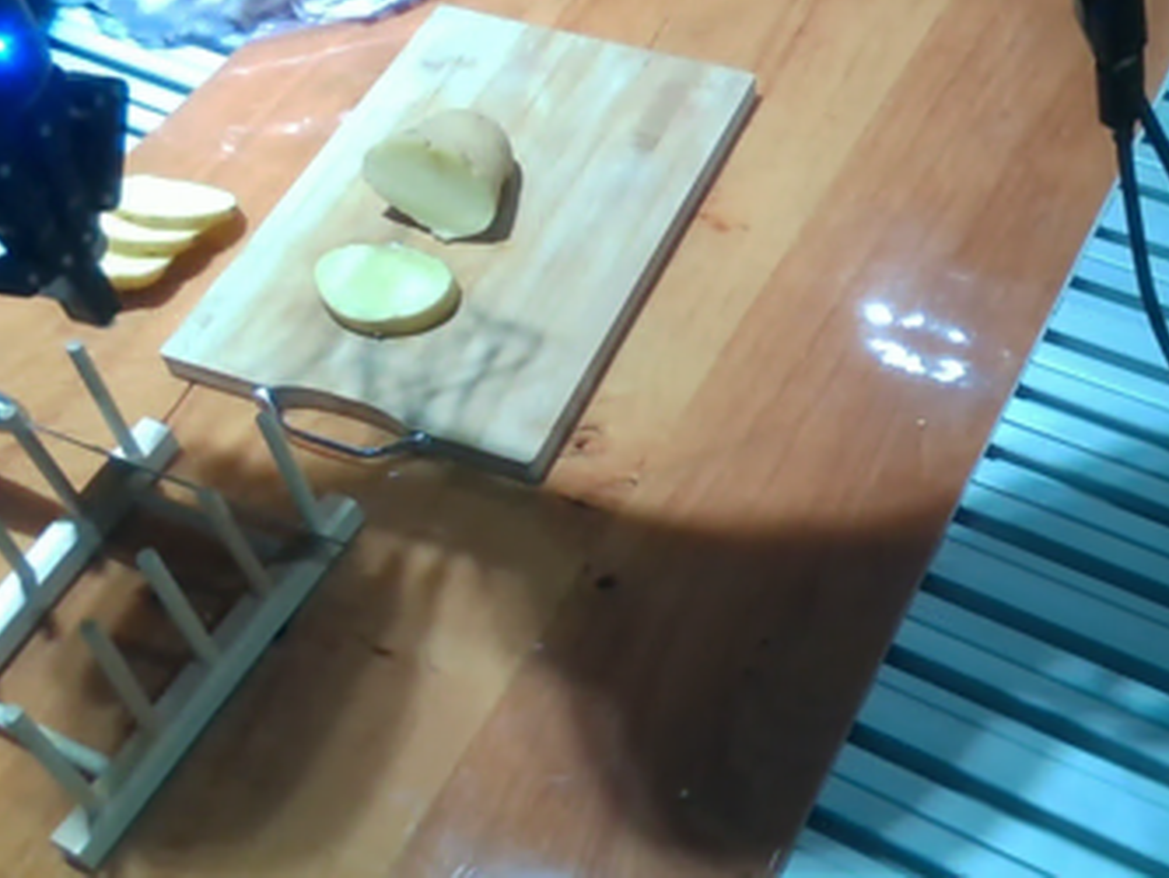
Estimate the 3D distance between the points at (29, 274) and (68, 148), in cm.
5.5
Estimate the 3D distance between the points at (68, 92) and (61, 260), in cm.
7.2
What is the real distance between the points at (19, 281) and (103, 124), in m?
0.077
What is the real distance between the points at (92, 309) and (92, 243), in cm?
3.1
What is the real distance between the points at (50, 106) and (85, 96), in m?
0.026
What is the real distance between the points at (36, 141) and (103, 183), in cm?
4.6
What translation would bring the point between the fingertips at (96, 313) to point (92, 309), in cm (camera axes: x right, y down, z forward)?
0.6, -0.2, -1.7
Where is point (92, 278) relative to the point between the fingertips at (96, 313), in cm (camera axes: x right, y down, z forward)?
0.5, -1.6, -1.5
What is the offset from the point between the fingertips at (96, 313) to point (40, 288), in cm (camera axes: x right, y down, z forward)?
-1.2, -1.2, -2.9
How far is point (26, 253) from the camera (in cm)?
68.4
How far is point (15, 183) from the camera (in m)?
0.648
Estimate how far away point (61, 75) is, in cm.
66.9
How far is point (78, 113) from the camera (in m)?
0.693
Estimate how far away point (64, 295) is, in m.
0.699
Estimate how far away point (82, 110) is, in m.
0.691
